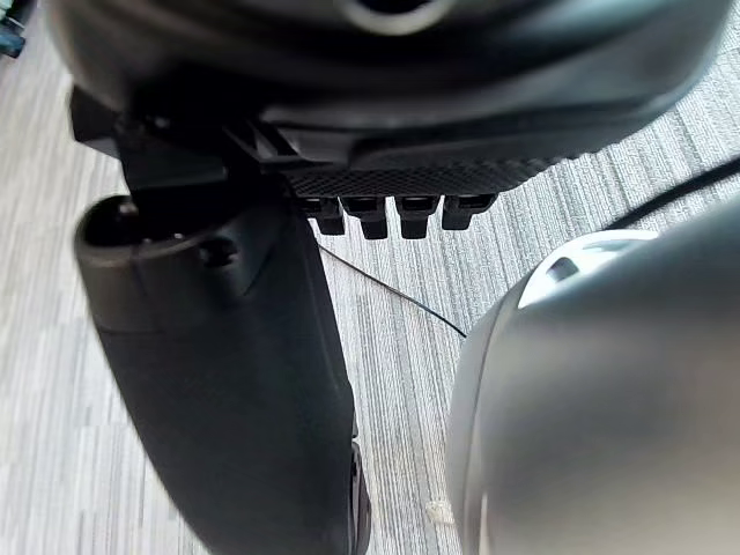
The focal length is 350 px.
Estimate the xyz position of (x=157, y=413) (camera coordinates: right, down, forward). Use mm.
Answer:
(-37, 22, 58)

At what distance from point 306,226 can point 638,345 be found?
9.9 cm

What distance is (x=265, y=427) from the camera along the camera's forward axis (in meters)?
0.06

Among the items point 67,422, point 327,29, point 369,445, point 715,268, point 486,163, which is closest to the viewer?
point 327,29

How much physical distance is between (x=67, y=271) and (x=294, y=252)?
156.6cm

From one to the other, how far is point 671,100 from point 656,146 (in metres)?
0.66

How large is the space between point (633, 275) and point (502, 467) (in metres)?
0.08

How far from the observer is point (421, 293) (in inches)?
24.99

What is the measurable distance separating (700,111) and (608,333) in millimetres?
673

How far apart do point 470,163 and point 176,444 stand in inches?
2.85

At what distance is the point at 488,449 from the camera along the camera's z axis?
134 mm

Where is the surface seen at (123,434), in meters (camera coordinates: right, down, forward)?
(-0.638, 0.386, 0.869)

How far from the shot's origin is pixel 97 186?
1.27 m

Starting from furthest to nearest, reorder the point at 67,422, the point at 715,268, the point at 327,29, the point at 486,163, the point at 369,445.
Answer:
1. the point at 67,422
2. the point at 369,445
3. the point at 715,268
4. the point at 486,163
5. the point at 327,29

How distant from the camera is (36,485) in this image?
976mm

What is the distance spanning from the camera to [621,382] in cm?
10.1

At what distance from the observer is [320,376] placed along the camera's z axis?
0.07m

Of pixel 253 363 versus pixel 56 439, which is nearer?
pixel 253 363

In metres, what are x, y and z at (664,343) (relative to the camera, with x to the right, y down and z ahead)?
(0.079, 0.018, 0.097)

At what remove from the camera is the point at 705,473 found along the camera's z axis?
8.2 centimetres

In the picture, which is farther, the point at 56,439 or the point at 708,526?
the point at 56,439

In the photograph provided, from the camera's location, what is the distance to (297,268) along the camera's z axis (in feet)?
0.21

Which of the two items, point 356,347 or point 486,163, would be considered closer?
point 486,163
